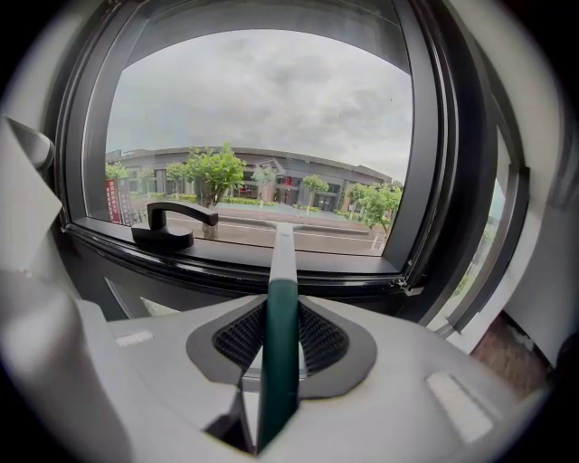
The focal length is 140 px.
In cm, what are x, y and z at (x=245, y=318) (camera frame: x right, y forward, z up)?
(-2.4, 7.0, -5.3)

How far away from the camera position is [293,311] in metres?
0.090

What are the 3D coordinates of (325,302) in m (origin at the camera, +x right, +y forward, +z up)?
(0.027, 0.088, -0.053)

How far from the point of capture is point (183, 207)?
0.461ft

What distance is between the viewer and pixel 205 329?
1.95 inches

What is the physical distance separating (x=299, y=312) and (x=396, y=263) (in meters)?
0.197

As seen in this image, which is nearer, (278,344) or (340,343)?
(340,343)

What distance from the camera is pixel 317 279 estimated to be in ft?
0.538

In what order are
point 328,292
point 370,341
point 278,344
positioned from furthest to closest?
1. point 328,292
2. point 278,344
3. point 370,341

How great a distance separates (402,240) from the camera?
18.4 cm

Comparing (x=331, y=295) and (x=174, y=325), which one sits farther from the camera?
(x=331, y=295)

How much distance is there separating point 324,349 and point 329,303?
0.031m

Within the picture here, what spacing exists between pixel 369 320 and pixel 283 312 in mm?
56

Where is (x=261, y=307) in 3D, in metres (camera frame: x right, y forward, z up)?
(-0.018, 0.087, -0.056)

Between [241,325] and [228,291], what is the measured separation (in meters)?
0.093

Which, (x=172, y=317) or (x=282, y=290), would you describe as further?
(x=282, y=290)

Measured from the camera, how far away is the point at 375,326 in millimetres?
53

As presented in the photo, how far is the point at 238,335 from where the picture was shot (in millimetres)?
64

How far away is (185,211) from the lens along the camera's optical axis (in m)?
0.141

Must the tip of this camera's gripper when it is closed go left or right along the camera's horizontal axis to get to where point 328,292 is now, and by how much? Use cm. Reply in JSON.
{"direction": "right", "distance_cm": 6.0}

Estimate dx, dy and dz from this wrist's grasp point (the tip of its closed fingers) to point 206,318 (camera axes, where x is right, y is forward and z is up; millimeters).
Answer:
(-35, -48, 5)

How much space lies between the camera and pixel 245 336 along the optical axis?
7.0 cm

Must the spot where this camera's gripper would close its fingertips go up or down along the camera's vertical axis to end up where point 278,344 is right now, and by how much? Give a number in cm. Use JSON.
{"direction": "down", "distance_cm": 2.7}

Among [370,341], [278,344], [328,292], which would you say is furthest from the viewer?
[328,292]

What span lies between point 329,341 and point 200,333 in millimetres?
66

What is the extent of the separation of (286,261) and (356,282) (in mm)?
117

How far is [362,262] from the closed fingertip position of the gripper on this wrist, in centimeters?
15.9
